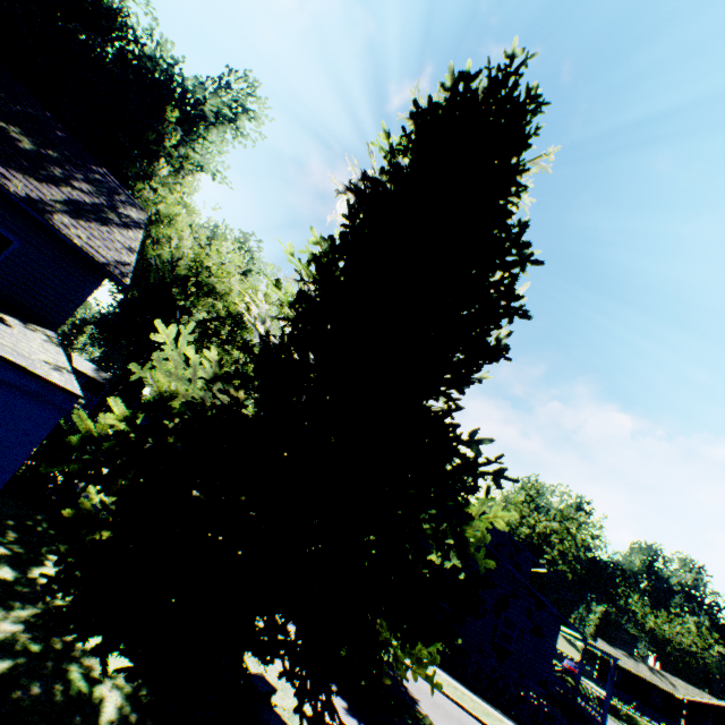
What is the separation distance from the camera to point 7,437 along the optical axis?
6816mm

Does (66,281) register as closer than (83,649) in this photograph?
No

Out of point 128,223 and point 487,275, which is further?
point 128,223

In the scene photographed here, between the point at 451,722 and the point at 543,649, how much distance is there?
12760mm

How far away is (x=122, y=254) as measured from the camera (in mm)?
12914

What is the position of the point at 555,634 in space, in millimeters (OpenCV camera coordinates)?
(11222, 15830, 21062)

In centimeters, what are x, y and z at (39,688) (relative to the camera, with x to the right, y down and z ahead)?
(-451, 454, 505)

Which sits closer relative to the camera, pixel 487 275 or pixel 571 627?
pixel 487 275

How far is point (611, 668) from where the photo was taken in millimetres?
23672

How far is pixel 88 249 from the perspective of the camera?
444 inches

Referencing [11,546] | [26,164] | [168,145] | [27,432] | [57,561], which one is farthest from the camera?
[168,145]

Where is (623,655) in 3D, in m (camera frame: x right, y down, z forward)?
(43.44, 48.72, 60.31)

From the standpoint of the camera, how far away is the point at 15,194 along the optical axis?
9.74 metres

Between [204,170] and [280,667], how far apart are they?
1047 inches

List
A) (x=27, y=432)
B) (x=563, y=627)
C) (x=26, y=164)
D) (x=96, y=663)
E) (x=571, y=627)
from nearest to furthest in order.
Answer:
(x=96, y=663) < (x=27, y=432) < (x=26, y=164) < (x=571, y=627) < (x=563, y=627)

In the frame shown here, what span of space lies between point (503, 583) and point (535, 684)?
4.86 metres

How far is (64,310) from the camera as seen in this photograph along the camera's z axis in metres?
11.1

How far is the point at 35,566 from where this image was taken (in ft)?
25.7

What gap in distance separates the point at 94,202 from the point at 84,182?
91 cm

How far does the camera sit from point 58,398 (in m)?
7.28

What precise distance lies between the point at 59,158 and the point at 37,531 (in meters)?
12.3

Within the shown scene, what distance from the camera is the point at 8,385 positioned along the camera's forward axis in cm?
672

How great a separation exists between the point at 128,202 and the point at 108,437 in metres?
16.0
